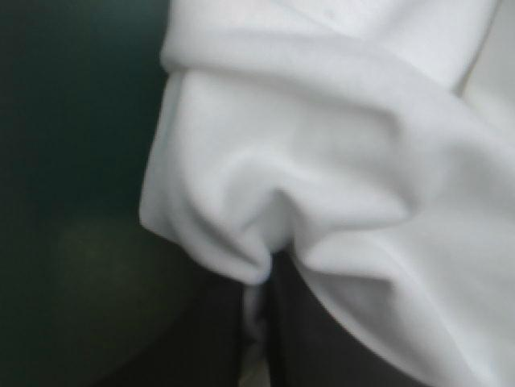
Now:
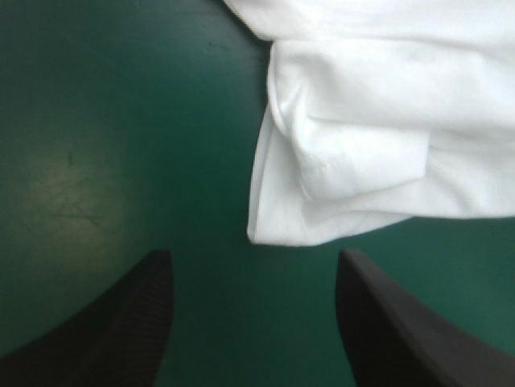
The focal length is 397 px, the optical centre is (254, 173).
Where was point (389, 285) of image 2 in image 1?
on the gripper
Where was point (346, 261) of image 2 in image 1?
on the gripper
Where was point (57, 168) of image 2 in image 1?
out of view
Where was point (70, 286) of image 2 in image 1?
out of view
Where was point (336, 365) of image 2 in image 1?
out of view
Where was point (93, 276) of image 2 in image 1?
out of view
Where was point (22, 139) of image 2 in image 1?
out of view
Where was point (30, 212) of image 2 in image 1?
out of view
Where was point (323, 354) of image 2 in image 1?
out of view
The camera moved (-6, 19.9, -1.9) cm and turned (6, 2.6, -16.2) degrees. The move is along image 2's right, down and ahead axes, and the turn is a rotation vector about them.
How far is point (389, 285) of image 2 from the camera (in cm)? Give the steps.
Match in image 1: it moves with the camera, so can't triangulate
Depth by eye ≈ 9.4 cm
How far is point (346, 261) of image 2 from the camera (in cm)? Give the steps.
Match in image 1: it moves with the camera, so can't triangulate
Depth by eye ≈ 10.8 cm
